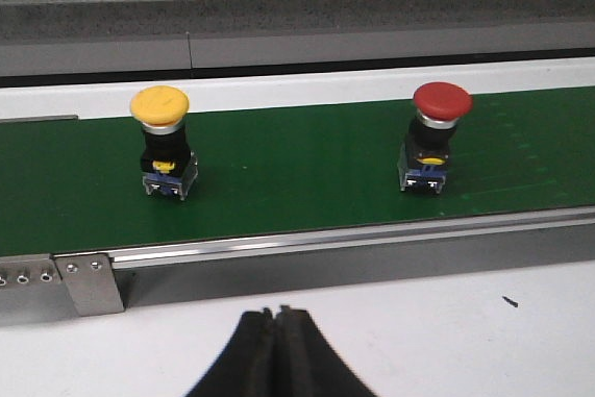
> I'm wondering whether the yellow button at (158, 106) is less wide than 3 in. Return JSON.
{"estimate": true}
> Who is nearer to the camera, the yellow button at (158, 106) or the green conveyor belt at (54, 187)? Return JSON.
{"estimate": "yellow button"}
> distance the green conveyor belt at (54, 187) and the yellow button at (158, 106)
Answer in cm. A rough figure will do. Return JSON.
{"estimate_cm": 11}
